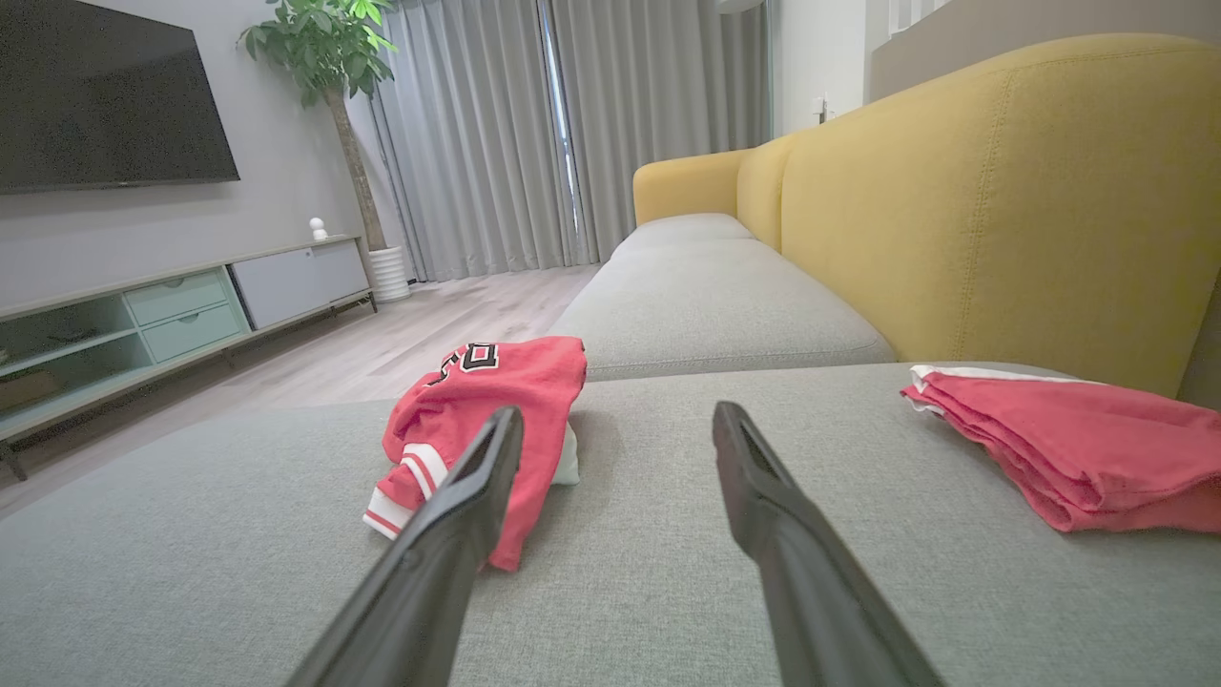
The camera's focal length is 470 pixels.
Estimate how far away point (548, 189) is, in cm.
370.5
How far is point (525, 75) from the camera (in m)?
3.425
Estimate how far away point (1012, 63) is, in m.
0.497
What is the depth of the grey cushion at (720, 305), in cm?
83.7
